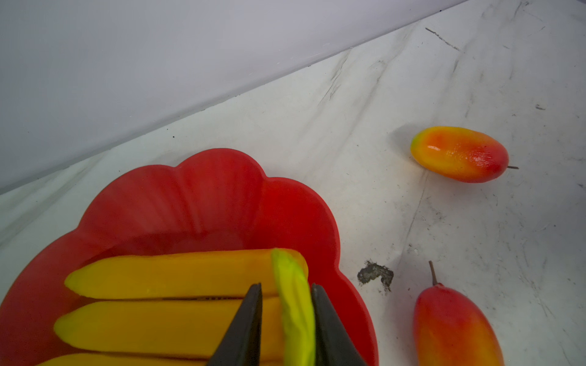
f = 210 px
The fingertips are 4 inches off the work surface.
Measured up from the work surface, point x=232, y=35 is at 2 inches.
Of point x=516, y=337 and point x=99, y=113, point x=99, y=113 is higher.
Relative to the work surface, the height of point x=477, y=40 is 0 inches.
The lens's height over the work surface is 8 inches.
